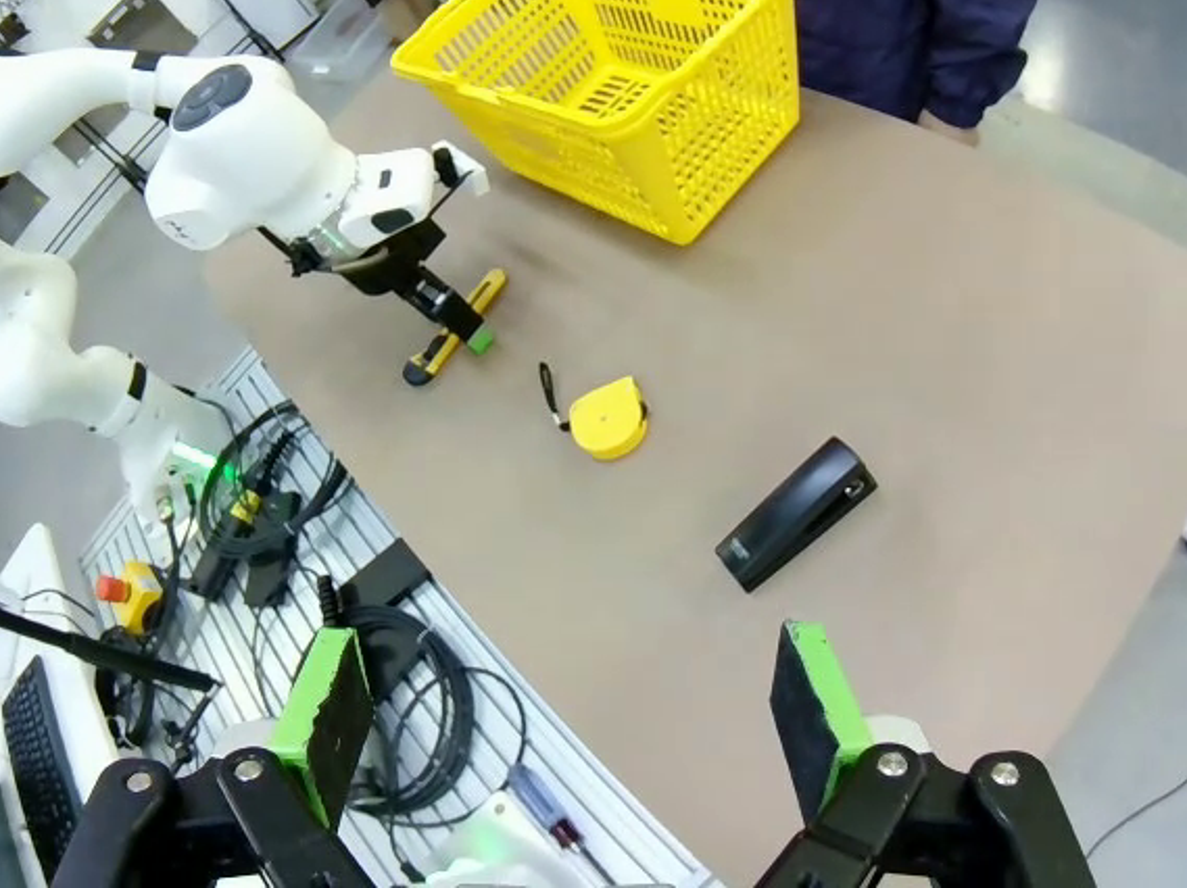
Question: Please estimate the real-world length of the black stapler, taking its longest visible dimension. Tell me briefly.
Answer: Around 11.2 cm long.

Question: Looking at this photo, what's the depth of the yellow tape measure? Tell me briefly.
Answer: Approximately 59.1 cm.

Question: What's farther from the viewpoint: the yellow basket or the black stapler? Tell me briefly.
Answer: The yellow basket is farther.

